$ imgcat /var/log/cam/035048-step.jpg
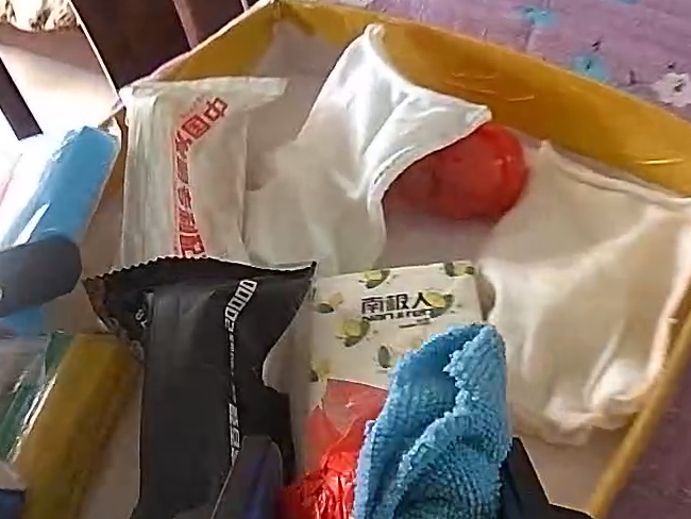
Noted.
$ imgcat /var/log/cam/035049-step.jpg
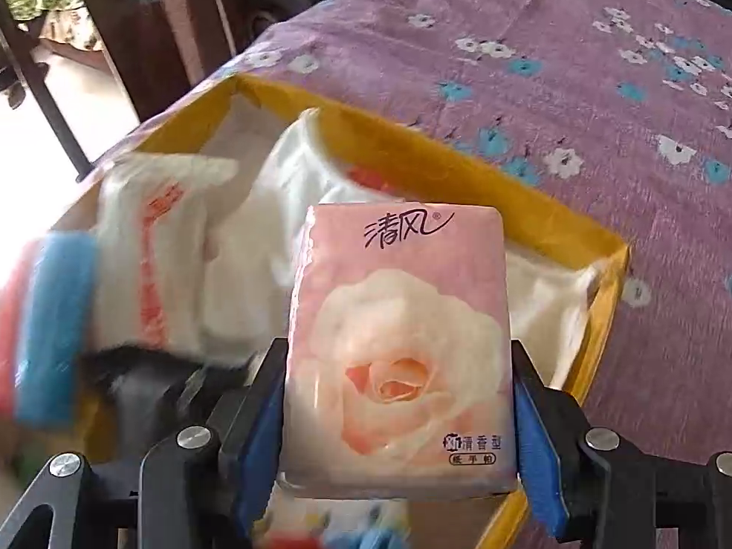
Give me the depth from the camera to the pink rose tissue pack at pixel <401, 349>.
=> 10.1 cm
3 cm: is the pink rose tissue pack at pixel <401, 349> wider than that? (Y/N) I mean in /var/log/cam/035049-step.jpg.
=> Y
